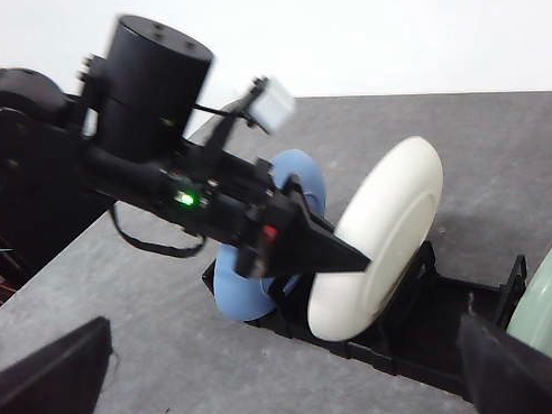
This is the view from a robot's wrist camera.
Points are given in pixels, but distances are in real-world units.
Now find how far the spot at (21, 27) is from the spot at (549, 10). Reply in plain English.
The distance separating the spot at (549, 10) and the spot at (21, 27) is roughly 136.3 cm.
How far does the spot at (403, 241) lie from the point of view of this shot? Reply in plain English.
Measured from the camera, the spot at (403, 241) is 38.7 cm away.
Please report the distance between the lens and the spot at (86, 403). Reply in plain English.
Relative to the camera, the spot at (86, 403) sits at a depth of 10.4 cm.
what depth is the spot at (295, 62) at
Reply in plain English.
Relative to the camera, the spot at (295, 62) sits at a depth of 96.6 cm.
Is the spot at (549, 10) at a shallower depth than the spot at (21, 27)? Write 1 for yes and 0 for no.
1
